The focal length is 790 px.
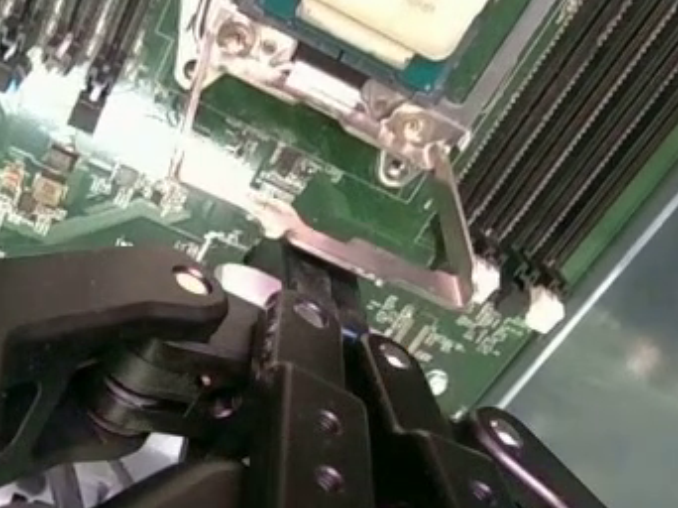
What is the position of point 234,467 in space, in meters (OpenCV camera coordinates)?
(-0.012, 0.024, 0.085)

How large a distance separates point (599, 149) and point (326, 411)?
13.8 centimetres

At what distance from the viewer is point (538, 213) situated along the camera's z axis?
0.697ft

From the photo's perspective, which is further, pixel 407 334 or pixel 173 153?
pixel 407 334

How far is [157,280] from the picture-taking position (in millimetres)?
107

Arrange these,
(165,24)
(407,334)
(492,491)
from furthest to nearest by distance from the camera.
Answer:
(407,334)
(165,24)
(492,491)

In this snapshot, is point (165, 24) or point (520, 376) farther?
point (520, 376)

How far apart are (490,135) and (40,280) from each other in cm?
13.8

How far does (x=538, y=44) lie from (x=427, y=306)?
7.6 cm

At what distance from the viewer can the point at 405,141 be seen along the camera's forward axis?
19.7 cm

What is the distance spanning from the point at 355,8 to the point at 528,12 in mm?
41

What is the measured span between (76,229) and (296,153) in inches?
2.45

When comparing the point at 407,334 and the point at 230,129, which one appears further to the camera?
the point at 407,334

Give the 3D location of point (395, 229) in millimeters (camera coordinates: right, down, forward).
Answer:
(15, -6, 215)

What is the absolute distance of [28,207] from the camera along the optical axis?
0.200m

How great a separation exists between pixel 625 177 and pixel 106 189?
0.134 m

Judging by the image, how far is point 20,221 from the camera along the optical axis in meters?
0.202

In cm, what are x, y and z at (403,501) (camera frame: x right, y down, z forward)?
(0.8, 3.1, 10.0)

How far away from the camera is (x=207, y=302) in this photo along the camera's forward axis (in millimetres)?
110

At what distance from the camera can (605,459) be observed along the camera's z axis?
19.5 centimetres

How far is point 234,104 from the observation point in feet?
0.637

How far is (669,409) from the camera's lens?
0.608 ft

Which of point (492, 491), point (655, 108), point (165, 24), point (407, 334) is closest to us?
point (492, 491)
